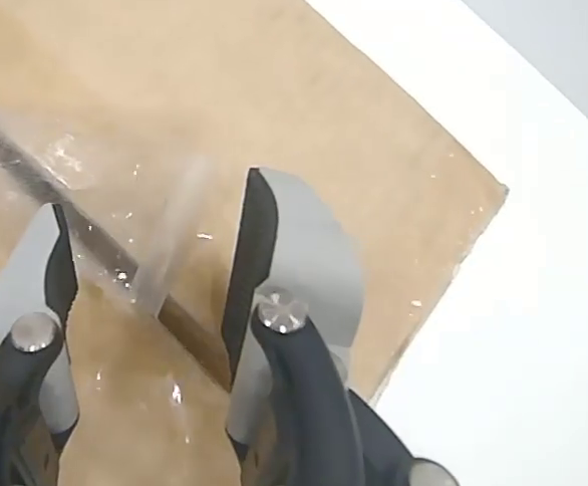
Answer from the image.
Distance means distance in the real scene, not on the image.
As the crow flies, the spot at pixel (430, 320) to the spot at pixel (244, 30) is 261 millimeters.
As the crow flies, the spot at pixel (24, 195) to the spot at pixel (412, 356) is 293 millimeters.
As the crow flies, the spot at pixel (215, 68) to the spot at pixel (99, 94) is 42 millimeters.
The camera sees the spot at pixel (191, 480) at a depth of 154 millimeters.
